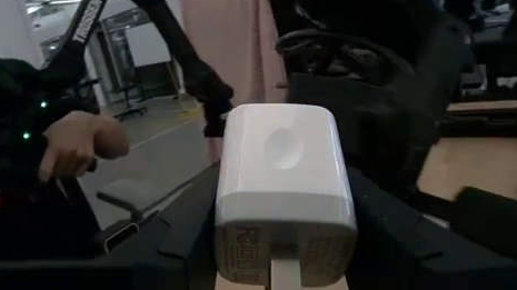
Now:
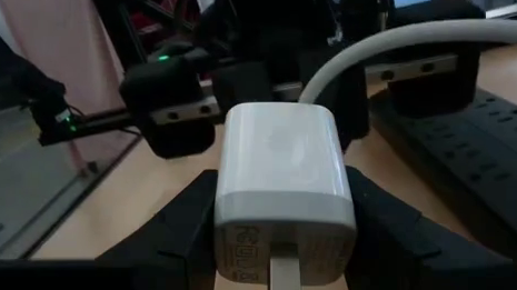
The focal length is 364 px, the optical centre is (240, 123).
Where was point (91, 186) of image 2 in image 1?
hidden
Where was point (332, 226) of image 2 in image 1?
on the gripper
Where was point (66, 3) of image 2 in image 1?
[234, 14]
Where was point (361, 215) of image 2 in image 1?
on the gripper
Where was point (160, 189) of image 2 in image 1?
hidden
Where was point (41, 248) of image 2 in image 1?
hidden
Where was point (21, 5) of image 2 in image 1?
[198, 11]
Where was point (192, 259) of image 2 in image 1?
on the gripper
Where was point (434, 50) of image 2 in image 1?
out of view
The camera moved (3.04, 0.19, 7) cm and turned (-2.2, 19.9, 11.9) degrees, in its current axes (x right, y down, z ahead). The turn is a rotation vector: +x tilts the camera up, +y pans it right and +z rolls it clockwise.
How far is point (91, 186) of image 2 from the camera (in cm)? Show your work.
In image 1: hidden, so can't triangulate
Estimated depth ≈ 50.0 cm
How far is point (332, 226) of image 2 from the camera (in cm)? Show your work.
In image 1: it moves with the camera, so can't triangulate
Estimated depth ≈ 7.7 cm
